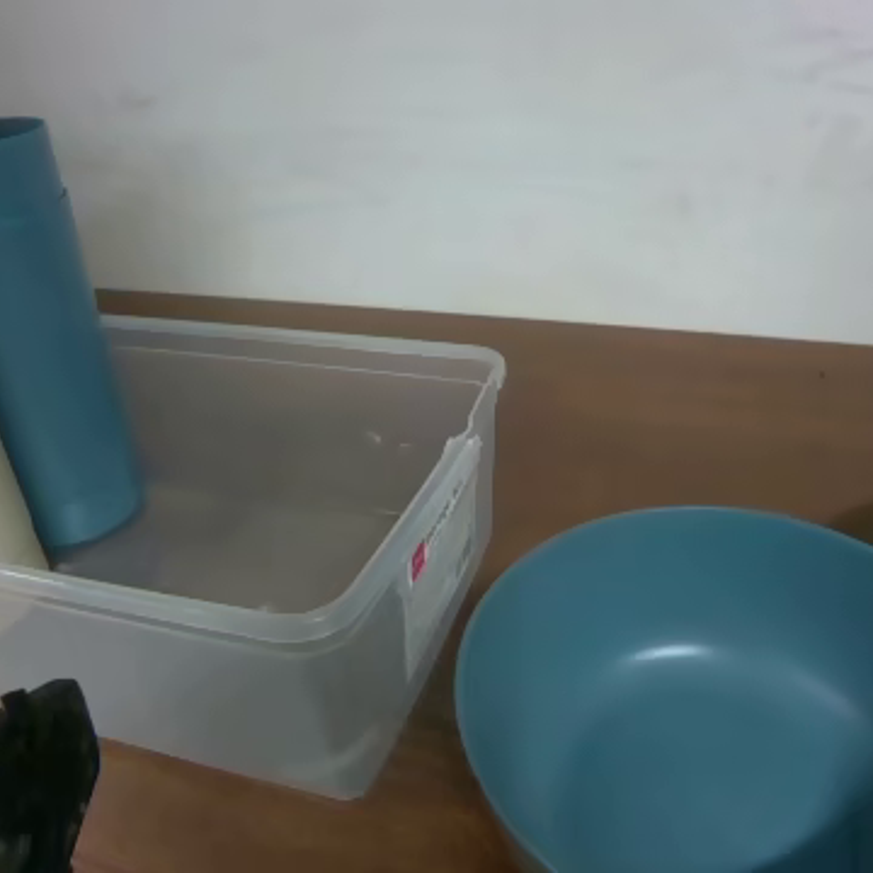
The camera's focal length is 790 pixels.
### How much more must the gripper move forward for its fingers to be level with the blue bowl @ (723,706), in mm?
Around 154 millimetres to go.

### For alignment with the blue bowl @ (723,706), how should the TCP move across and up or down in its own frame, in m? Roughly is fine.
Move 0.09 metres right and 0.14 metres down.

